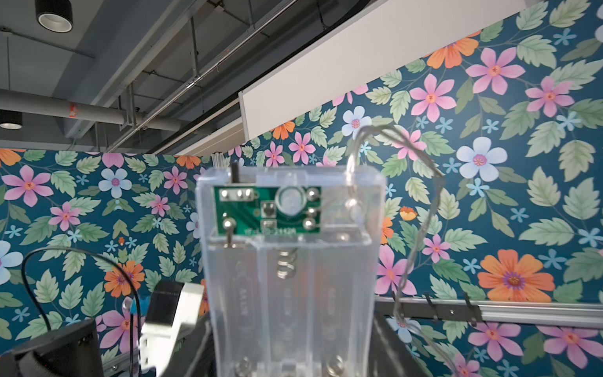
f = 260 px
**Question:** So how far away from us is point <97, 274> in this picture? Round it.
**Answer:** Around 0.70 m.

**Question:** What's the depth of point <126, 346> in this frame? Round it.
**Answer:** Point <126, 346> sits about 0.73 m away.

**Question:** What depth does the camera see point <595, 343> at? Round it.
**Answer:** Close to 0.51 m.

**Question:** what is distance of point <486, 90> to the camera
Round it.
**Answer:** The camera is 0.56 m from point <486, 90>.

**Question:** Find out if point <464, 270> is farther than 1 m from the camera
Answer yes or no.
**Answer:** No

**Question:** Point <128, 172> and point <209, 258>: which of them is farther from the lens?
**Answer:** Point <128, 172> is further away.

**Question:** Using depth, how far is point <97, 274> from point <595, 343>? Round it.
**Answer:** It's about 1.09 m.

